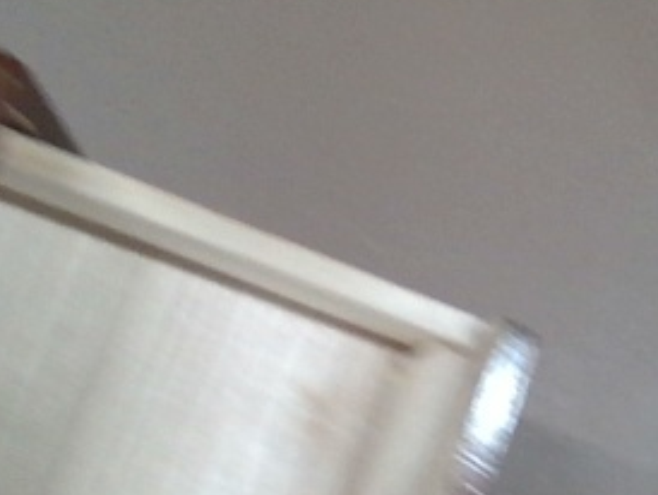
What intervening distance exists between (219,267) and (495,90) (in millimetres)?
221

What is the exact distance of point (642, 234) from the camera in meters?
0.481

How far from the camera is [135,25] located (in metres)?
0.476

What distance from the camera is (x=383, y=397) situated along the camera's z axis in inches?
13.35

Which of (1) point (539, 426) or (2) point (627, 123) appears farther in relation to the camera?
(2) point (627, 123)

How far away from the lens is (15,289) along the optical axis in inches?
13.03

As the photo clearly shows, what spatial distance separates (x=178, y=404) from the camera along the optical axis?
331 millimetres

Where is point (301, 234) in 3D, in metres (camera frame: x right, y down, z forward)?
(-0.013, -0.006, 0.465)

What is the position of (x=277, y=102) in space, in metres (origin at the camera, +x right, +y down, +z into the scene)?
(-0.025, -0.071, 0.476)

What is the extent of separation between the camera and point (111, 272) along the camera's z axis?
0.335 m

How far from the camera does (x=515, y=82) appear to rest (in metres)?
0.488

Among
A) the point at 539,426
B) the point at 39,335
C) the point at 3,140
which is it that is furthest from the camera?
the point at 539,426

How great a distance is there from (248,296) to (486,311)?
0.552ft

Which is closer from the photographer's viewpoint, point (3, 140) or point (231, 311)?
point (3, 140)

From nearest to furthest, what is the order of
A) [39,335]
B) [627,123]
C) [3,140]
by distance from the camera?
[3,140] → [39,335] → [627,123]

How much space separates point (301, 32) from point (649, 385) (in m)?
0.252

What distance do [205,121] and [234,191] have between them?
0.037 metres

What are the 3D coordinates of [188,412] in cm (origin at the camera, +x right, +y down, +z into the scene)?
(-5.0, 5.9, 33.1)

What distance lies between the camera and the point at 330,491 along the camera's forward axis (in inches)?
13.06

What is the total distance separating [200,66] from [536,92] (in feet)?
0.561

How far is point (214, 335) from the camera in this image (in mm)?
336

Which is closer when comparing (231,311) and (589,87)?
(231,311)

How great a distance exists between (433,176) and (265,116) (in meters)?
0.089
